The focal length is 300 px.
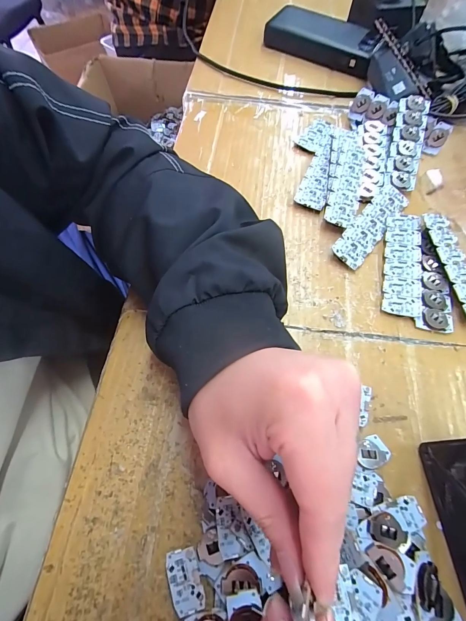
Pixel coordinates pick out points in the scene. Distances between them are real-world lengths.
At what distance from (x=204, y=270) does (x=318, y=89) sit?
1.141 feet

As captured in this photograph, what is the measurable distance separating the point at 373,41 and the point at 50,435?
0.603 meters

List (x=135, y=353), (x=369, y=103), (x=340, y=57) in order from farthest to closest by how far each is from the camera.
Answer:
(x=340, y=57) > (x=369, y=103) > (x=135, y=353)

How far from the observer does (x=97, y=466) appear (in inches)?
7.76

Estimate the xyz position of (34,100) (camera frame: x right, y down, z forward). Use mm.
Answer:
(-119, -126, 180)

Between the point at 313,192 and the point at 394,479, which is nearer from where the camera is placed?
the point at 394,479

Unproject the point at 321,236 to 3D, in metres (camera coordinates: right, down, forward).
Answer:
(0.084, -0.070, 0.283)

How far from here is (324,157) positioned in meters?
0.323

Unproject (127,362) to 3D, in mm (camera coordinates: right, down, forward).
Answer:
(-80, 40, 230)

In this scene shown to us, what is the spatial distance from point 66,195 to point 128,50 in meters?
0.786

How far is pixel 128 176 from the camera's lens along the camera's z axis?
0.218 meters

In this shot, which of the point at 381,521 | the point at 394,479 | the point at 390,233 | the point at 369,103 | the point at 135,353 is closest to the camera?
the point at 381,521

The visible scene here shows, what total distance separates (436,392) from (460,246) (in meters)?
0.139

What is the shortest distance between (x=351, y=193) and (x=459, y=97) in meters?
0.204

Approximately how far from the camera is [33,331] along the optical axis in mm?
247

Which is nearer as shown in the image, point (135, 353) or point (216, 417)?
point (216, 417)

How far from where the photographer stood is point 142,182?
0.214 meters

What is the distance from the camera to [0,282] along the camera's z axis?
20.6cm

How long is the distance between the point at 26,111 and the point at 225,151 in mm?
204

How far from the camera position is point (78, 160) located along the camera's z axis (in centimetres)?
20.8

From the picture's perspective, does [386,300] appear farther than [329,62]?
No

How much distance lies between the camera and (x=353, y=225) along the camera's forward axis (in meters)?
0.277

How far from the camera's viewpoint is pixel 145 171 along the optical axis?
0.218 metres
